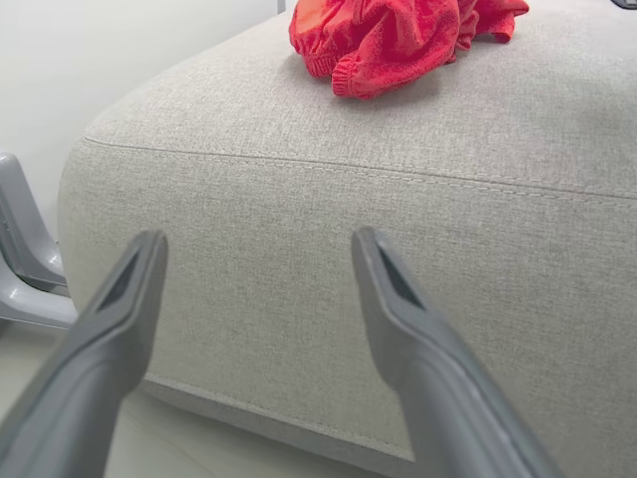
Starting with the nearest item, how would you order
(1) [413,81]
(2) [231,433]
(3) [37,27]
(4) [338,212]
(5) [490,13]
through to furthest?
1. (4) [338,212]
2. (1) [413,81]
3. (5) [490,13]
4. (2) [231,433]
5. (3) [37,27]

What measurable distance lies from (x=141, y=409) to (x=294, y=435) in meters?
0.219

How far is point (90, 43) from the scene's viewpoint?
695 millimetres

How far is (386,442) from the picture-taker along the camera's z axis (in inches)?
14.75

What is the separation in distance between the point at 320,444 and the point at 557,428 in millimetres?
194

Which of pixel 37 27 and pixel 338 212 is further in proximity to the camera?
pixel 37 27

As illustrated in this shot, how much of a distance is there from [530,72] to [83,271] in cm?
38.0

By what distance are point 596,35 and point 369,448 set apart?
0.387 meters

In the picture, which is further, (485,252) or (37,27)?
(37,27)

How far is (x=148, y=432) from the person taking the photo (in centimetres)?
52.8

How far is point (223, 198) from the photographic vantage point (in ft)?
1.060

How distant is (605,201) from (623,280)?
0.041 meters

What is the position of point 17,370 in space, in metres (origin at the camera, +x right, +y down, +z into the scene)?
(-0.386, 0.170, 0.598)

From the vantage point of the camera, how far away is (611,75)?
33.6 centimetres

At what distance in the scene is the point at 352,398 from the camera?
0.358 metres

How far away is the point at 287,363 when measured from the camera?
36.1 cm

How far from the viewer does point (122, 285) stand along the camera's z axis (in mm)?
88

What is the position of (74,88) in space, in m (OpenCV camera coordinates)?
(-0.363, -0.224, 0.679)

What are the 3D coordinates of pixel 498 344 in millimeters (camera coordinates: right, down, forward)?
(103, 60, 295)

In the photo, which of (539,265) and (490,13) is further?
(490,13)

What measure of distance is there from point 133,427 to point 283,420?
0.226 meters

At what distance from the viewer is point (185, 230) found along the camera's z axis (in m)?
0.336

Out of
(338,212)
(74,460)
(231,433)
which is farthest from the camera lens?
(231,433)
